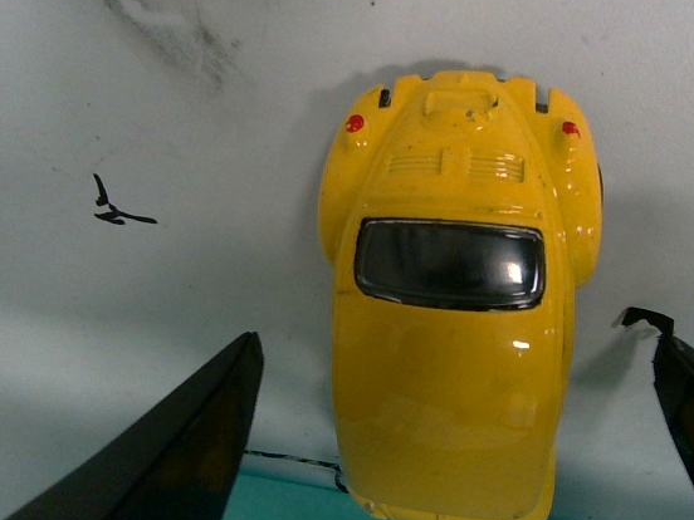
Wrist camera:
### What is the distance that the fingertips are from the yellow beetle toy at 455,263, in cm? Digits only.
3.6

